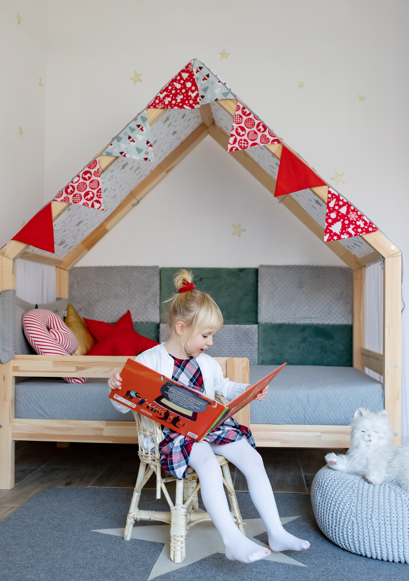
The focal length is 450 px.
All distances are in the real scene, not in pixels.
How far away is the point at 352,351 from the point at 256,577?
1488 millimetres

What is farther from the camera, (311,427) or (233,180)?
(233,180)

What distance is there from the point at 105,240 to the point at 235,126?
1226mm

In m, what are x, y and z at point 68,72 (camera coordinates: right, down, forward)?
(-0.80, -1.28, 2.67)

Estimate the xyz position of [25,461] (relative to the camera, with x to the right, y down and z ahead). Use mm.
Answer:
(-817, 782, 2076)

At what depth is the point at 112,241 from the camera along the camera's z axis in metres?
2.66

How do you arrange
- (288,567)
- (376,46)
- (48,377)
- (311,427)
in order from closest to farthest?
(288,567)
(311,427)
(48,377)
(376,46)

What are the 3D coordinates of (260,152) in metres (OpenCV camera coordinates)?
(0.24, -0.60, 1.96)

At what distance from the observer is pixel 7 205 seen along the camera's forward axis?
2.26 m

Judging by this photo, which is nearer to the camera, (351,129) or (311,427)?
(311,427)

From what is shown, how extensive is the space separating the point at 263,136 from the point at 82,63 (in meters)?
1.55

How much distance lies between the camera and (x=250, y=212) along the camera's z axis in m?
2.61

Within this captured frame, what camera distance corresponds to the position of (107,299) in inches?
101

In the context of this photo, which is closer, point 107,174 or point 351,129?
point 107,174

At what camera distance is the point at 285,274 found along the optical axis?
99.1 inches

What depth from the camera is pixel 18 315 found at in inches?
73.6

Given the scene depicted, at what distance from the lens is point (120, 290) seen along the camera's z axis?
2566 millimetres

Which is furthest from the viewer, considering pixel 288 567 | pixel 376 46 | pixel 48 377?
pixel 376 46

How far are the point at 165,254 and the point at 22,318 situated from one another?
0.97 metres

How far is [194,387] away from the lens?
141cm

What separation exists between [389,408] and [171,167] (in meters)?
1.70

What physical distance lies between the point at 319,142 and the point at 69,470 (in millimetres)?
2108

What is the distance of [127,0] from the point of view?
264cm
